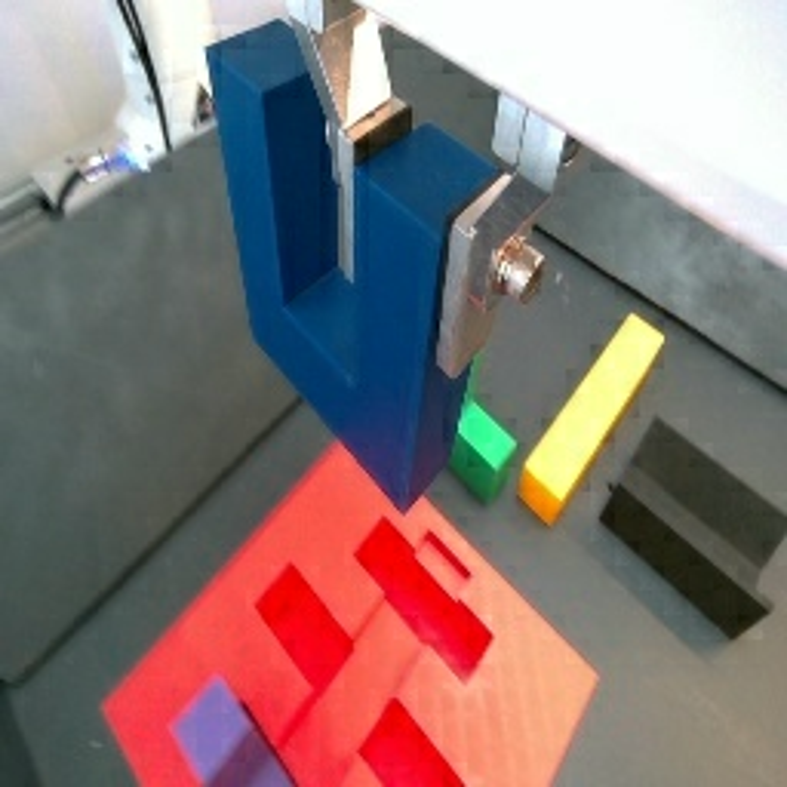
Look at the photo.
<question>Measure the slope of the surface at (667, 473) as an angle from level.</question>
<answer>51°</answer>
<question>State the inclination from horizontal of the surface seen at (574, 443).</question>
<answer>0°</answer>
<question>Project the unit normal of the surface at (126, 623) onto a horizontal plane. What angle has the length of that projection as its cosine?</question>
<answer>90°</answer>
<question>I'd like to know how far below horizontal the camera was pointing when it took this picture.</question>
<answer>51°</answer>
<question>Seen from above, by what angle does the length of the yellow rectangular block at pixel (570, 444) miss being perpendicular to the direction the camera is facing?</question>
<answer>46°</answer>
